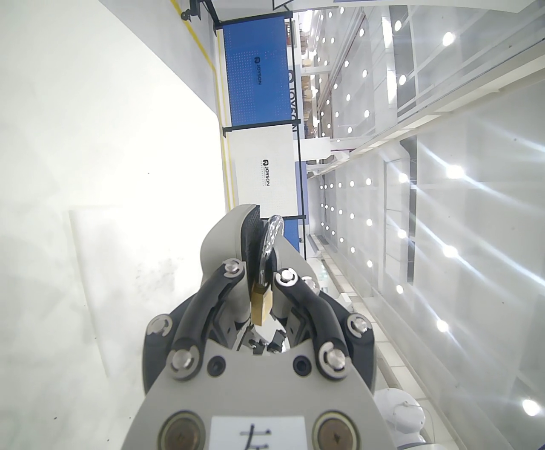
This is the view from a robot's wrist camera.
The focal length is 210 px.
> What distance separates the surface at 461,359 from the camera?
Relative to the camera, the surface at 461,359 sits at a depth of 392.9cm.
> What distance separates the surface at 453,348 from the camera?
Relative to the camera, the surface at 453,348 sits at a depth of 411.3cm.
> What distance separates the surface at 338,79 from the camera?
Relative to the camera, the surface at 338,79 sits at a depth of 626.7cm.
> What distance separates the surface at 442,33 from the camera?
Relative to the camera, the surface at 442,33 sits at a depth of 311.6cm.
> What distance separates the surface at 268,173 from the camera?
Relative to the camera, the surface at 268,173 sits at a depth of 322.3cm.
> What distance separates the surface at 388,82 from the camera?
Relative to the camera, the surface at 388,82 sits at a depth of 448.4cm.
